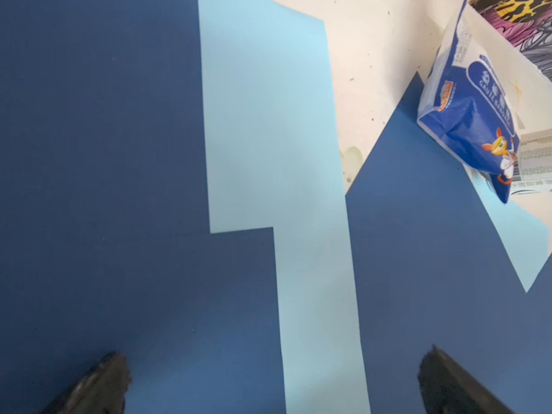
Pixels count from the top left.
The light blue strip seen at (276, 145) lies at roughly 14cm from the camera.
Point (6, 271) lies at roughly 8cm from the camera.
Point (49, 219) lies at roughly 9cm from the camera.
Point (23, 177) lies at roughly 9cm from the camera.
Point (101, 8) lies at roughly 10cm from the camera.
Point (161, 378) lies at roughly 11cm from the camera.
